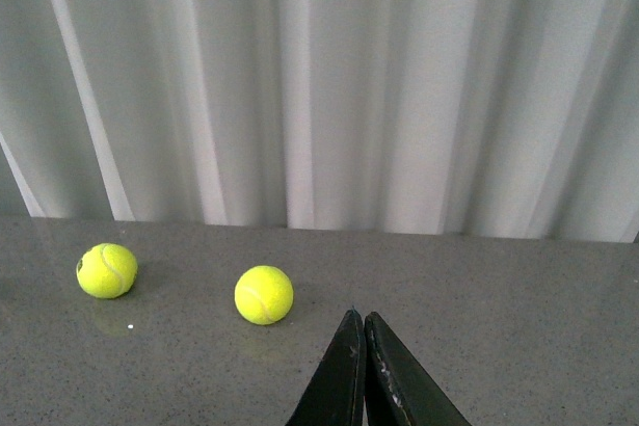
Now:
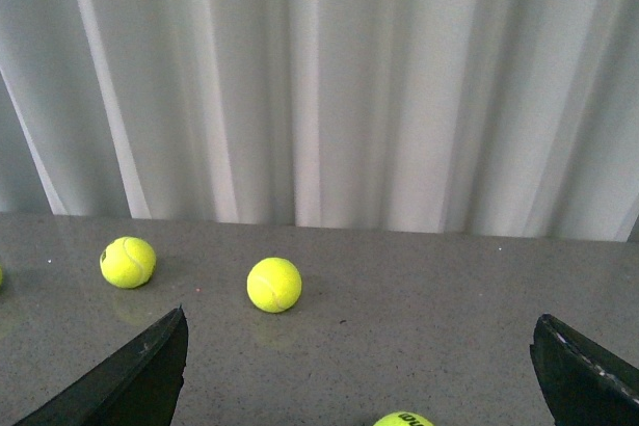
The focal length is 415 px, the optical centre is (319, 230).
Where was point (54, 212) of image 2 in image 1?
[31, 214]
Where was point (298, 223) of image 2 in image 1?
[290, 225]
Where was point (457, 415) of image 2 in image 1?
out of view
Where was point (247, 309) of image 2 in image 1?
[235, 320]
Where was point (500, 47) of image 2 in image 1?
[503, 38]
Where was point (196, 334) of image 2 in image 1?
[180, 349]
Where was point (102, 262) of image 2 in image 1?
[78, 271]
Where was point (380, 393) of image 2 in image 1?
hidden
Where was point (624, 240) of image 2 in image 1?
[631, 241]
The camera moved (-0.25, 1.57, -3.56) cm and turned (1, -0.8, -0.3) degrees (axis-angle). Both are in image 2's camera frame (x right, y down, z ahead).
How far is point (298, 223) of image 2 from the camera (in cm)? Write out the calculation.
In image 1: (290, 225)
Lens distortion: small
Corrected for the turn = (290, 225) rotated by (-1, 0.8, 0.3) degrees = (296, 232)
Shift in y = 232 - 223 = 9 px, too small to triangulate
Depth by eye ≈ 73.8 cm
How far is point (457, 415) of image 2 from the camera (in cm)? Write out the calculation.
In image 1: out of view, so can't triangulate
Depth by eye ≈ 39.9 cm
